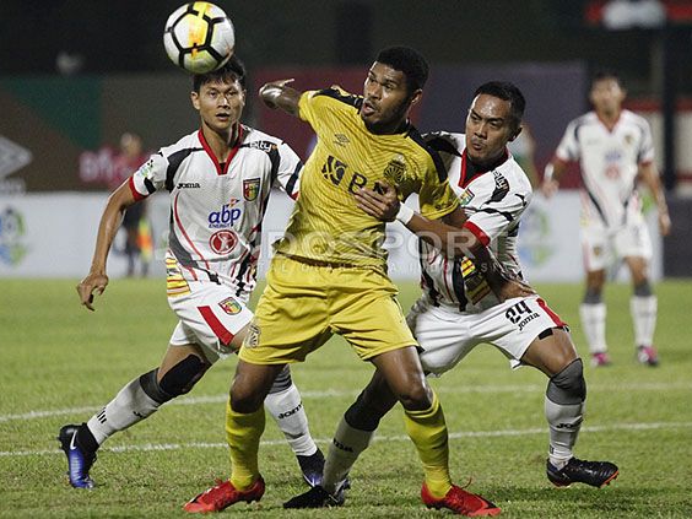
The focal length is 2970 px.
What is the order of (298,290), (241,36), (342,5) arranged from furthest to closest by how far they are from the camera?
(241,36) > (342,5) > (298,290)

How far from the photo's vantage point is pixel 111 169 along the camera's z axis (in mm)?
48639

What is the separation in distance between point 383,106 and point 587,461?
254cm

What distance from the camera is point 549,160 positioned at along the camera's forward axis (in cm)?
4589

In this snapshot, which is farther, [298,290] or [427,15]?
[427,15]

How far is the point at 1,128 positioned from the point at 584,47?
806 inches

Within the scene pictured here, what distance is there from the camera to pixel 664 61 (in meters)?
45.5

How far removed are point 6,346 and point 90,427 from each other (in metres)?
11.9

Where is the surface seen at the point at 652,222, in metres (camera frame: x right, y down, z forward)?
(4.25, -0.51, 41.27)

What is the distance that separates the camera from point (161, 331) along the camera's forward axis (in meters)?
29.3

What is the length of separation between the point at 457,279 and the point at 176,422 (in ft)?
15.7

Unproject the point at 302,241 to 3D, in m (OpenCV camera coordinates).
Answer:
(-0.19, -0.08, 13.01)

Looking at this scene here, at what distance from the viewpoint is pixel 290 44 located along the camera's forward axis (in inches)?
2524

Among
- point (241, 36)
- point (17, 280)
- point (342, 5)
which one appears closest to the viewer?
point (17, 280)

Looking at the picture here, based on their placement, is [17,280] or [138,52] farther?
[138,52]

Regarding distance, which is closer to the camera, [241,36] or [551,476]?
[551,476]

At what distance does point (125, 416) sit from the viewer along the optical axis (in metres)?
14.4

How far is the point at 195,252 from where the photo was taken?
47.2 feet

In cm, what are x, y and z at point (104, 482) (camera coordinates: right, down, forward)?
(-116, 108, 1431)

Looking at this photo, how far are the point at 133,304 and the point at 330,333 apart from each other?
877 inches

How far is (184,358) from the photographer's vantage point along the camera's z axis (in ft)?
46.6

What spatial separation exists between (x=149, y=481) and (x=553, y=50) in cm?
5242

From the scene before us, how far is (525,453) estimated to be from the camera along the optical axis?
16.8 metres
